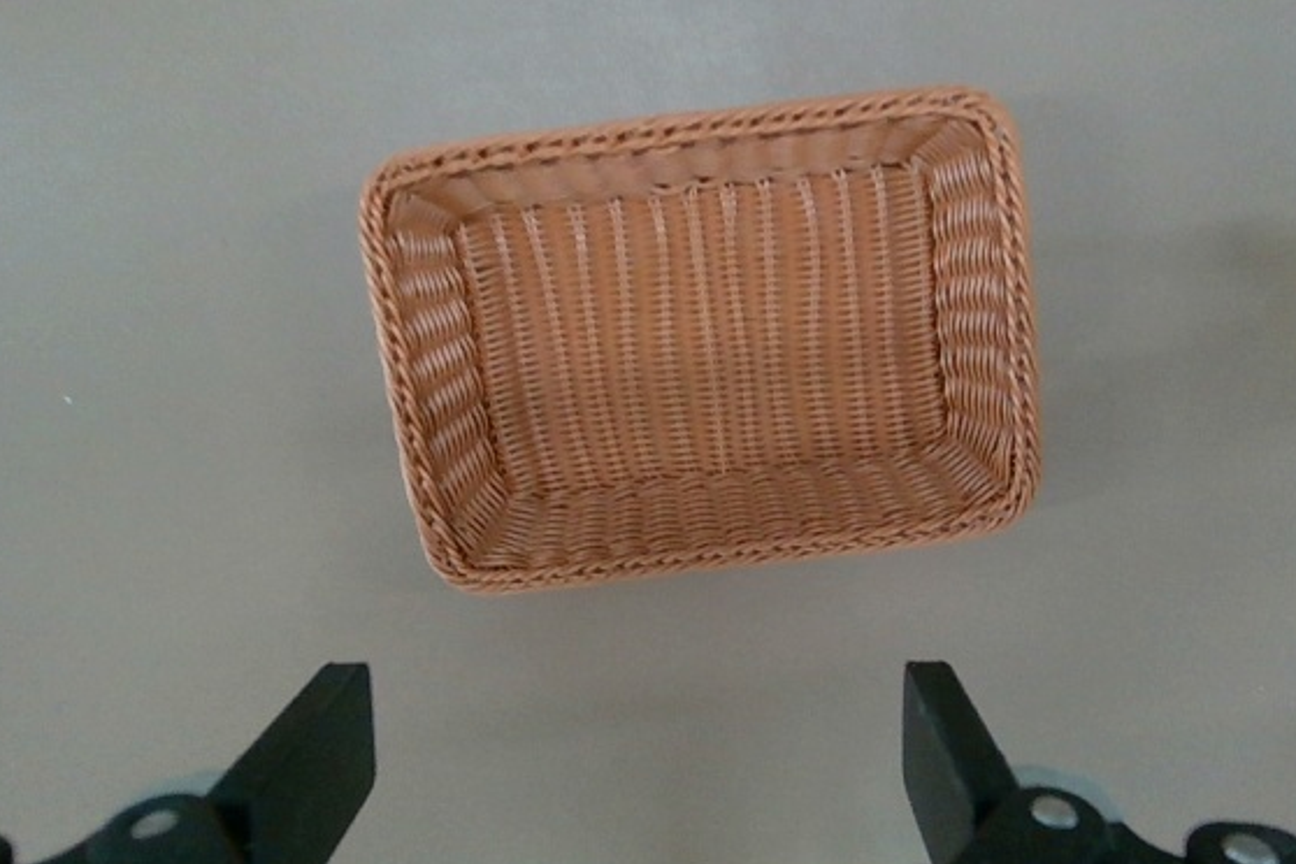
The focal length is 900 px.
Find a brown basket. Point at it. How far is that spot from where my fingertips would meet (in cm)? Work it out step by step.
Where the fingertips would meet: pixel (640, 682), depth ~ 16.4 cm
Brown basket: pixel (714, 337), depth ~ 52.7 cm
Ahead = object depth - fingertip depth = 52.7 - 16.4 = 36.3 cm
Right of the fingertips ~ 2.0 cm
Down from the fingertips ~ -6.5 cm
Total distance = sqrt(ahead**2 + right**2 + down**2) = sqrt(36.3**2 + 2.0**2 + (-6.5)**2) = 36.9 cm
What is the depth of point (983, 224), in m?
0.481
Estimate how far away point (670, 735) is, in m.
0.588
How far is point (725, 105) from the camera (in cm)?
51.1
